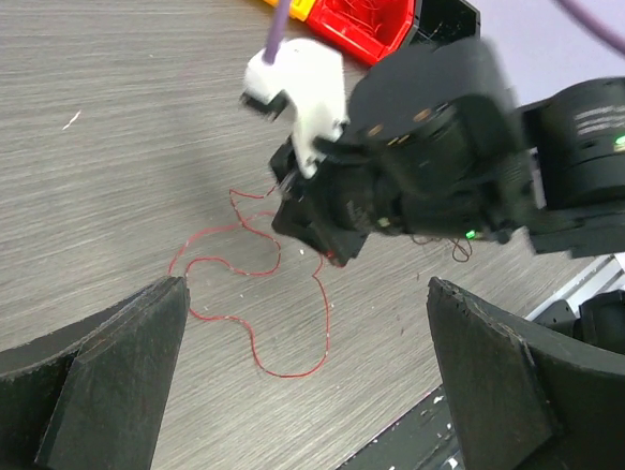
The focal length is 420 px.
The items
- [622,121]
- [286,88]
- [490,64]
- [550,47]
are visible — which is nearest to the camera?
[490,64]

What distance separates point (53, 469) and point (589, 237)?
0.724 ft

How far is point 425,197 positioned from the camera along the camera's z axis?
21.8 cm

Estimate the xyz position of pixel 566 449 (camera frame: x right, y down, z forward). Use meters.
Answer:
(0.042, 0.036, 0.069)

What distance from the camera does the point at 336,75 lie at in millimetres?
254

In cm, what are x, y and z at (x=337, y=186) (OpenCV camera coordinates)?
(1.6, -3.2, 27.7)

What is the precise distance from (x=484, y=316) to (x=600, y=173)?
13.2 centimetres

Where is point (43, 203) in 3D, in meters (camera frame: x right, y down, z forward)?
(-0.213, -0.025, 0.332)

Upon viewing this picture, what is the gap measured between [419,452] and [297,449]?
0.133 meters

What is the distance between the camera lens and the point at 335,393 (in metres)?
0.390

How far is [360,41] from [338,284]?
321 millimetres

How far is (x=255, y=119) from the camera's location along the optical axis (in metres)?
0.462

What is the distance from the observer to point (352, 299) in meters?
0.435

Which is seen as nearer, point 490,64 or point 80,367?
point 80,367

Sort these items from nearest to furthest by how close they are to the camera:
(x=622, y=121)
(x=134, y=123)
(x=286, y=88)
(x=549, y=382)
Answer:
(x=549, y=382)
(x=622, y=121)
(x=286, y=88)
(x=134, y=123)

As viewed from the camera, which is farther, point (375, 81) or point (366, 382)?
point (366, 382)

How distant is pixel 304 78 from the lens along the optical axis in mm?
241

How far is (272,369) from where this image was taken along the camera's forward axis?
371 mm

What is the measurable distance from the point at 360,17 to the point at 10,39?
16.99 inches

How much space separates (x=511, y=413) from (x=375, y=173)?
7.28 inches

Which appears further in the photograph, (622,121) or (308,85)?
(308,85)

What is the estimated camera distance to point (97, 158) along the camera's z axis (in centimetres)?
36.6

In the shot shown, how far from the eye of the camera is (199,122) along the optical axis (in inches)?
16.82
